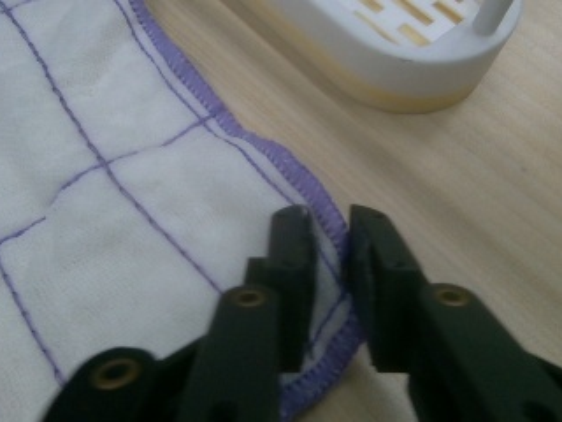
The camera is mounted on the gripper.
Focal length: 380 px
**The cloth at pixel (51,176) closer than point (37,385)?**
no

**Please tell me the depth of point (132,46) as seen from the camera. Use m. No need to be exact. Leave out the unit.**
0.15

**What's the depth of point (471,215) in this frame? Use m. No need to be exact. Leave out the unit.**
0.12

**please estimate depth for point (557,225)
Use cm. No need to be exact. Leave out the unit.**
12

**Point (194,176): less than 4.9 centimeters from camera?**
no

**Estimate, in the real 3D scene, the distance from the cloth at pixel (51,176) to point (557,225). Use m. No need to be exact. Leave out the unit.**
0.16

